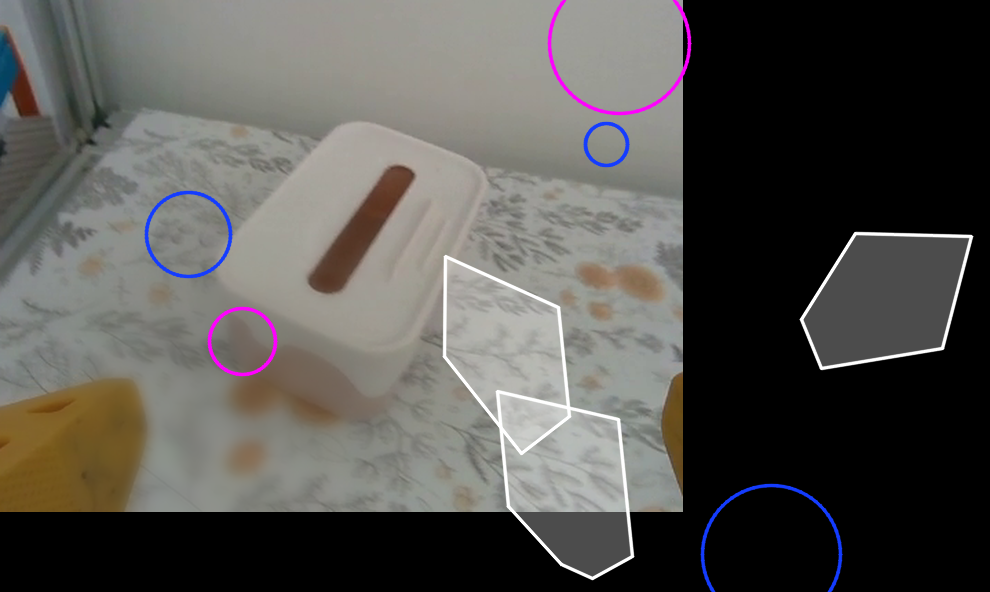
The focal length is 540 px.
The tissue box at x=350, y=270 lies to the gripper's left.
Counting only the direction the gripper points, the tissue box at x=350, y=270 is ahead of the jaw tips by 206 mm.
